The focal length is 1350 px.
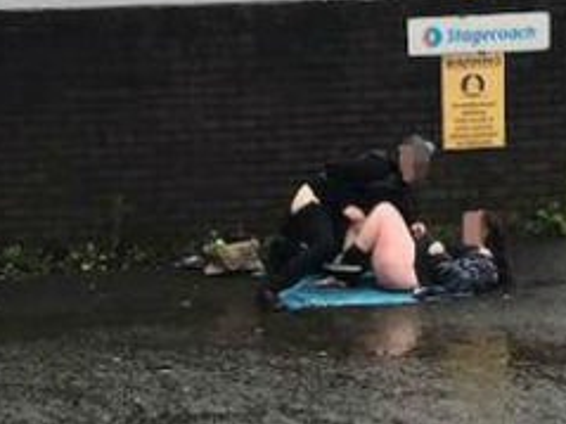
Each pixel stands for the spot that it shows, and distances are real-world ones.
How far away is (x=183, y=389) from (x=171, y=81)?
3.42m

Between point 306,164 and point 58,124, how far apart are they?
1718 mm

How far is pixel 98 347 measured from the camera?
7095 millimetres

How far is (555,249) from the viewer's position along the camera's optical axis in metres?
9.04

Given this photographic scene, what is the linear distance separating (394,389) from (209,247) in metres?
3.05

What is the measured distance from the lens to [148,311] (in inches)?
310

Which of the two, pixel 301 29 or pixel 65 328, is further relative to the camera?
pixel 301 29

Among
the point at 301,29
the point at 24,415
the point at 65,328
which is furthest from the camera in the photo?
the point at 301,29

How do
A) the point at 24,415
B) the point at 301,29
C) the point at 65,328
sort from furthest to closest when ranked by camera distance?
the point at 301,29
the point at 65,328
the point at 24,415

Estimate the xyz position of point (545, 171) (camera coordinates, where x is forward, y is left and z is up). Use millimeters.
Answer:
(9509, -1867, 286)

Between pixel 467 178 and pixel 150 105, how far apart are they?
2284 millimetres

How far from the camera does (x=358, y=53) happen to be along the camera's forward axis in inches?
364

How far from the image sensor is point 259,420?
226 inches

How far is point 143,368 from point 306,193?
189 centimetres

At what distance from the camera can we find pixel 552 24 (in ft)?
30.7

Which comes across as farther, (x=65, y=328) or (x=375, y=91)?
(x=375, y=91)

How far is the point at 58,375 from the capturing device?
658 cm

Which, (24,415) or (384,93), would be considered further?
(384,93)

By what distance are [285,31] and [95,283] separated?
7.05 feet

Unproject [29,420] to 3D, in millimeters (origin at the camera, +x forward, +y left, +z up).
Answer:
(5887, 1098, -903)

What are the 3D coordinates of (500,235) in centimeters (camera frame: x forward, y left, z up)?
(839, -136, -15)

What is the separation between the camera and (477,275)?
26.0ft

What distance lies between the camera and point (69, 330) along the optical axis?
749 cm
